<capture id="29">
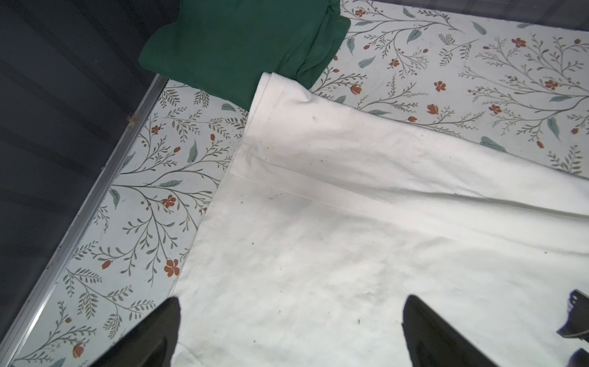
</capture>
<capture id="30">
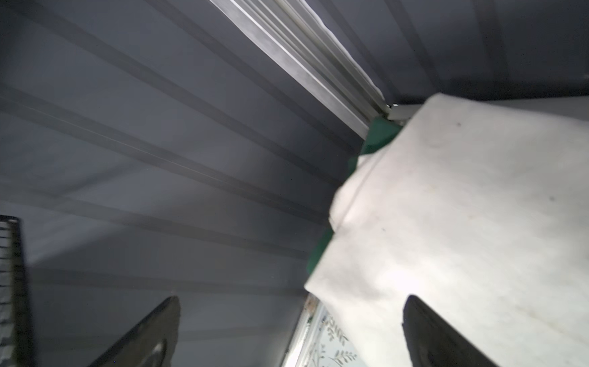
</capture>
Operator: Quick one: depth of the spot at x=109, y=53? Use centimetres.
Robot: 17.7 cm
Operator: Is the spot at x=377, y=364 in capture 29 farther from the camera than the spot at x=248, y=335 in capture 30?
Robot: no
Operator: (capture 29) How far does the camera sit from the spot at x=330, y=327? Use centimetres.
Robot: 23.2 cm
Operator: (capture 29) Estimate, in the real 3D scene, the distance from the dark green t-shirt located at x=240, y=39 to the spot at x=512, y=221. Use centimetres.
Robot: 38.2 cm
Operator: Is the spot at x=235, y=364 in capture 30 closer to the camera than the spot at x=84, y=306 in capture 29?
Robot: no
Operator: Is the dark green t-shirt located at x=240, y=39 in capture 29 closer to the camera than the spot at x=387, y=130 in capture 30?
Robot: no
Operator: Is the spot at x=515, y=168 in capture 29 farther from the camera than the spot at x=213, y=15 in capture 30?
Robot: yes
